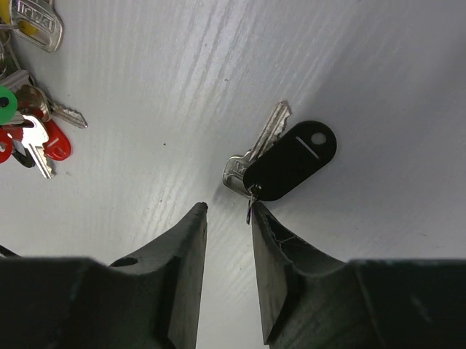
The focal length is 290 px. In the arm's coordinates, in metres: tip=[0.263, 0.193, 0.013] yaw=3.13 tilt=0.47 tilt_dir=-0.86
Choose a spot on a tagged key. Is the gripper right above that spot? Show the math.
Tagged key: at (290, 161)
Spot straight below the gripper: (232, 202)
Error right in the picture ≈ 0.028 m
Error up in the picture ≈ 0.031 m
Picture right, in the arm's axes = (cos(yaw), sin(yaw)) = (cos(3.13), sin(3.13)) = (-1.000, 0.012)
Picture up, in the arm's axes = (-sin(yaw), cos(yaw)) = (-0.012, -1.000)
Move = error right · picture right + error up · picture up = 0.028 · (-1.000, 0.012) + 0.031 · (-0.012, -1.000) = (-0.028, -0.031) m
Goal = tip + move = (0.263, 0.193) + (-0.028, -0.031) = (0.235, 0.162) m
Length of the move = √((-0.028)² + (-0.031)²) = 0.042 m
Lined up (within 0.02 m)? 0.042 ≥ 0.02, so no
